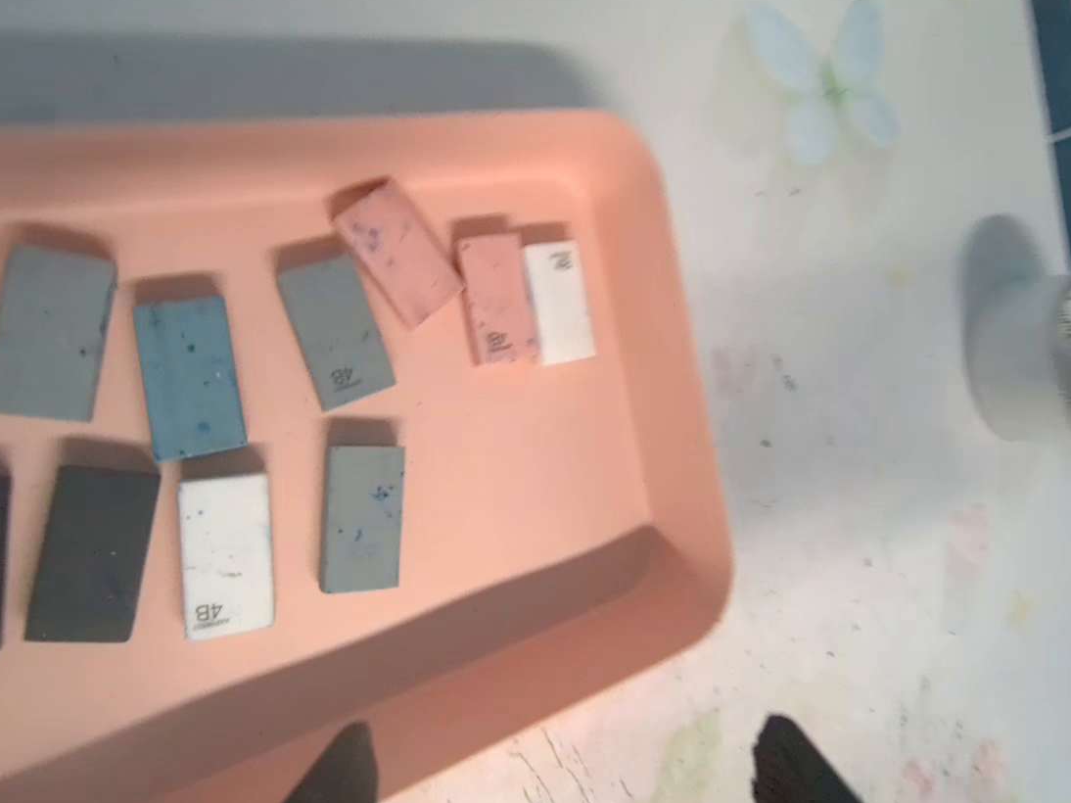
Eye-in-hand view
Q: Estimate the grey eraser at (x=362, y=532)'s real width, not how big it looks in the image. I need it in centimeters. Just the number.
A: 2.4
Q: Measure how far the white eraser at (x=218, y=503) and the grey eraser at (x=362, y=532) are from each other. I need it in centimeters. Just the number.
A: 4.3
